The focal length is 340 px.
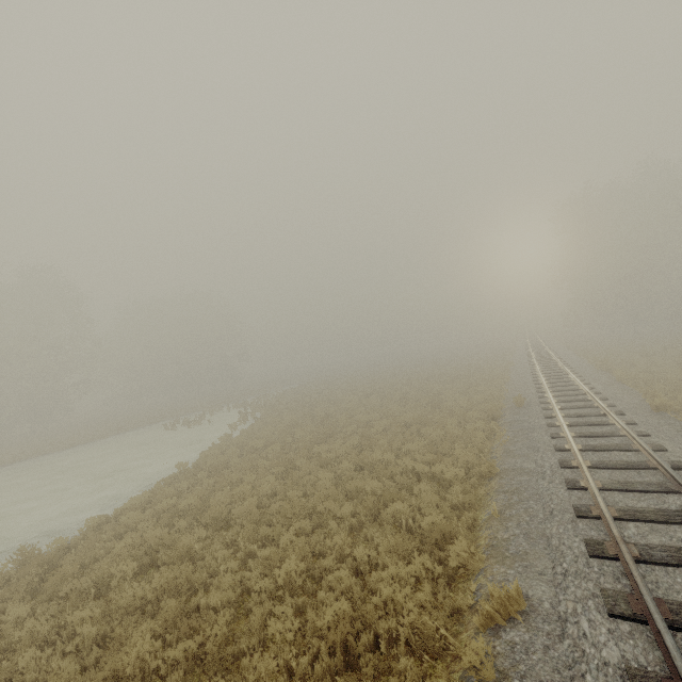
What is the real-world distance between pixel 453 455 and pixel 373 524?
4.93 m

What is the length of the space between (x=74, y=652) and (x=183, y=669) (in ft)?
8.49

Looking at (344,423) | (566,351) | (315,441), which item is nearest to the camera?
(315,441)

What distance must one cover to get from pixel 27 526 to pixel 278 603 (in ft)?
45.1

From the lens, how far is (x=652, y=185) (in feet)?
112

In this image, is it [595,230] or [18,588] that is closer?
[18,588]

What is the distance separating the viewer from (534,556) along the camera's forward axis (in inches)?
236

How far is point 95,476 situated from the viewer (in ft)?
63.9

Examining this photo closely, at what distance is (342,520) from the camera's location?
8.91m

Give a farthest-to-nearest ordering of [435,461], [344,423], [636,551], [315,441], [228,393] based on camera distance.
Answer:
1. [228,393]
2. [344,423]
3. [315,441]
4. [435,461]
5. [636,551]

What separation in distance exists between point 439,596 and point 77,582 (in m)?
8.62

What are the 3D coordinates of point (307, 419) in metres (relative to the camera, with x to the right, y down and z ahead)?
(-2.09, 4.89, 21.28)

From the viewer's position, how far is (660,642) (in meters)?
3.94

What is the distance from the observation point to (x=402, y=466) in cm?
1120

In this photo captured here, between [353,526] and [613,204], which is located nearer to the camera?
[353,526]

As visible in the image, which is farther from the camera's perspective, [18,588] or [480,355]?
[480,355]

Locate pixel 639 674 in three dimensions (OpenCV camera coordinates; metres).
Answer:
(3.21, 3.58, 3.66)
